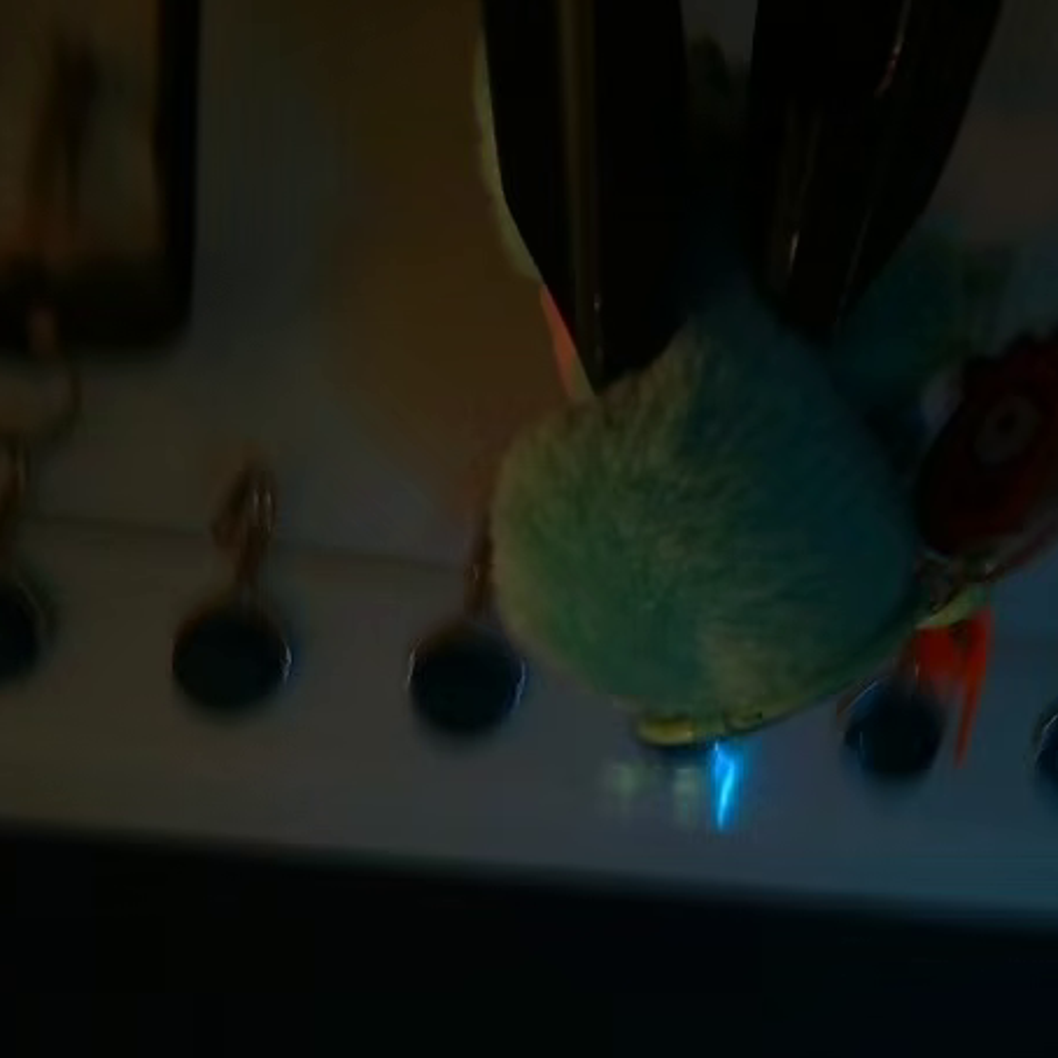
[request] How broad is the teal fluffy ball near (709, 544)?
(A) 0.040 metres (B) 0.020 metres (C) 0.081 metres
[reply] (A) 0.040 metres
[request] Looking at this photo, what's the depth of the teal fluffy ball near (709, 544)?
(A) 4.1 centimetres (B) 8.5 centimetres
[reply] (B) 8.5 centimetres
